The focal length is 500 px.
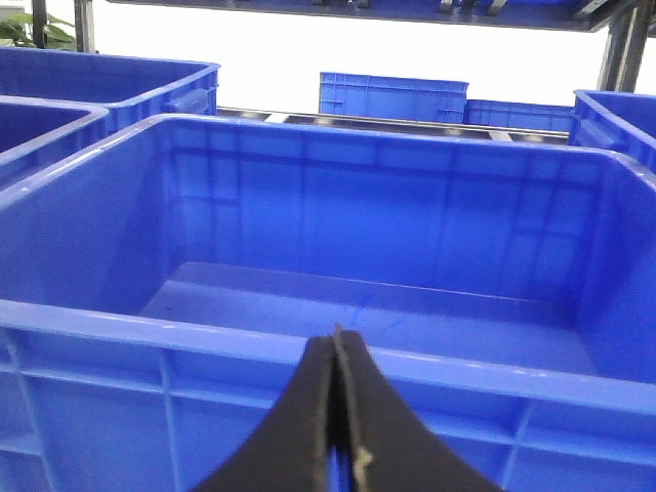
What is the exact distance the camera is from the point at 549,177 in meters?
0.46

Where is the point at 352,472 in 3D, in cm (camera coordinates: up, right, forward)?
(-3.3, 0.4, 7.0)

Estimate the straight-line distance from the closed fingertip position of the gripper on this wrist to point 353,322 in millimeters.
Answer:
355

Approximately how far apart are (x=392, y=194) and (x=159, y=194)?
0.22m

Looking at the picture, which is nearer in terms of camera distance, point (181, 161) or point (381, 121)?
point (181, 161)

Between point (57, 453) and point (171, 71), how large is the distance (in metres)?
0.67

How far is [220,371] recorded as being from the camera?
20.0 cm

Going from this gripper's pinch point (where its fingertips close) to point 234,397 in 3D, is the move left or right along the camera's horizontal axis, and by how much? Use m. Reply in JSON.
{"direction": "left", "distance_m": 0.039}

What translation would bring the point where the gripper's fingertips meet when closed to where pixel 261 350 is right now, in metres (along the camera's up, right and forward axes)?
(-0.011, -0.026, 0.071)

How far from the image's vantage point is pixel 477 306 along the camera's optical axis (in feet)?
1.64

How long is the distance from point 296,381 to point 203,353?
0.352ft

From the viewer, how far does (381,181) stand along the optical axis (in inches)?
18.84

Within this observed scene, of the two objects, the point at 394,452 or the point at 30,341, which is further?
the point at 30,341

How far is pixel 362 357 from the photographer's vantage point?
99 mm

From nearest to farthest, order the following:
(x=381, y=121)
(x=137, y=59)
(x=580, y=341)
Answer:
(x=580, y=341) → (x=137, y=59) → (x=381, y=121)

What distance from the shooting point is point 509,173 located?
1.509 ft

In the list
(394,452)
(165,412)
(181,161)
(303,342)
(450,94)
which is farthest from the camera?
(450,94)

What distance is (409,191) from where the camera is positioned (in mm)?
479

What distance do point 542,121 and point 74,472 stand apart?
183.3cm

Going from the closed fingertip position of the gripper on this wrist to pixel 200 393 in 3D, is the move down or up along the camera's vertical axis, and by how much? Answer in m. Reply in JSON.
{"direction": "down", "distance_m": 0.032}

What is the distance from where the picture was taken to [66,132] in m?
0.42

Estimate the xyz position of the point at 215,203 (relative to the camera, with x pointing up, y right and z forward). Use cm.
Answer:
(3.1, -11.1, 51.1)

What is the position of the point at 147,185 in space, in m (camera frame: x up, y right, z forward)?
(0.044, -0.159, 0.454)

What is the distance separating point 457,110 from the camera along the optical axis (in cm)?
147.1

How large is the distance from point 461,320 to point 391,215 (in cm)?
11.9

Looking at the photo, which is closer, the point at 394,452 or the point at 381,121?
the point at 394,452

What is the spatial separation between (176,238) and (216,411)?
33.6 cm
